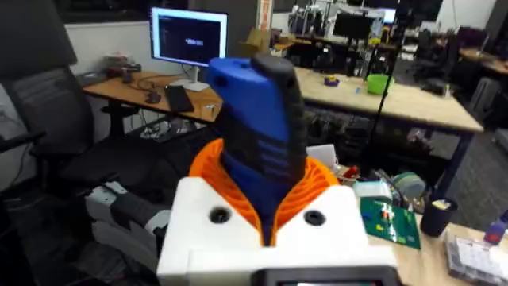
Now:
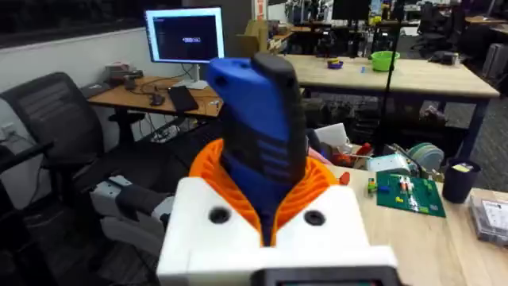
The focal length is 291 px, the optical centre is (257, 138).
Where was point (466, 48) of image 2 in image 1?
[457, 79]
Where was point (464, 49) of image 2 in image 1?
[455, 80]
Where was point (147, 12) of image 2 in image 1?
[153, 9]
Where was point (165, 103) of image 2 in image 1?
[161, 102]
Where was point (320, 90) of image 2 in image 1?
[314, 105]
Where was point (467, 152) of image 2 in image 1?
[447, 181]
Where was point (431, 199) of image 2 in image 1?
[409, 230]
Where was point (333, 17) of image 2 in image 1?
[334, 33]
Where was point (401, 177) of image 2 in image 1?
[383, 205]
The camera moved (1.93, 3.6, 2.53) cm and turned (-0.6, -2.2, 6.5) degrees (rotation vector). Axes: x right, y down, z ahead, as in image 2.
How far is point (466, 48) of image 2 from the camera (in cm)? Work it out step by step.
In image 1: (457, 79)
Lens distortion: small
Corrected for the turn = (457, 79) rotated by (0.6, 2.2, -6.5) degrees = (466, 51)
Shift in y = 51 − 48 = 3 px, too small to triangulate
Depth ≈ 516.2 cm
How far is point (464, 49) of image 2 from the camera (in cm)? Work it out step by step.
In image 1: (455, 80)
Lens distortion: small
Corrected for the turn = (455, 80) rotated by (0.6, 2.2, -6.5) degrees = (464, 52)
Shift in y = 52 − 49 = 3 px, too small to triangulate
Depth ≈ 519.0 cm
